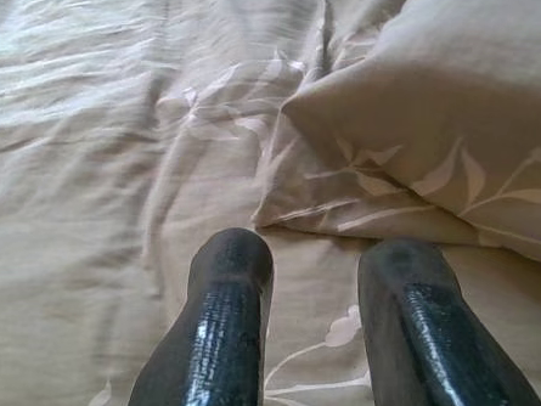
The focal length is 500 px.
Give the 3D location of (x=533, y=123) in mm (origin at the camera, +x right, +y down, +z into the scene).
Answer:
(131, -40, 245)

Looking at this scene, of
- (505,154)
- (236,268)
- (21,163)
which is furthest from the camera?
(21,163)

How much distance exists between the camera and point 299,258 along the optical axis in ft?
1.039

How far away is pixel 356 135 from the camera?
0.315m

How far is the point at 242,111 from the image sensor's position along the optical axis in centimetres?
39.2

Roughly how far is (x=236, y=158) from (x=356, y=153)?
9.2 cm

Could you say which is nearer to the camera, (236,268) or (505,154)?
(236,268)

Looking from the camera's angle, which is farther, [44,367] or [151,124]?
[151,124]

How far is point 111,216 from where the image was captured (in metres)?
0.354

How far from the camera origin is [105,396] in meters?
0.283

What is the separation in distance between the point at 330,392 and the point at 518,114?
0.176m

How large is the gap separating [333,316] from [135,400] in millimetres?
238

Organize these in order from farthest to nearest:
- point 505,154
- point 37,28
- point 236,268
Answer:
1. point 37,28
2. point 505,154
3. point 236,268

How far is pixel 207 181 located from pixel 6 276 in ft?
0.500

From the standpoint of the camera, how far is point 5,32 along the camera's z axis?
497 mm

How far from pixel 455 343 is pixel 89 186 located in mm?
349

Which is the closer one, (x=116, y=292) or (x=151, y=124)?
(x=116, y=292)

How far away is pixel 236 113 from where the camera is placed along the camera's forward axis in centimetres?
39.1

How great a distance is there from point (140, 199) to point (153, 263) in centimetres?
5.4

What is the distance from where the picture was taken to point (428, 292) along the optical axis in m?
0.072

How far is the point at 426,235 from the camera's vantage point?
310 millimetres

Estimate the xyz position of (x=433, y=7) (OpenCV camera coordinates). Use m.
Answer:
(0.091, -0.109, 0.279)

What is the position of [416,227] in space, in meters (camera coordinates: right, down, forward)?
(0.093, 0.016, 0.313)
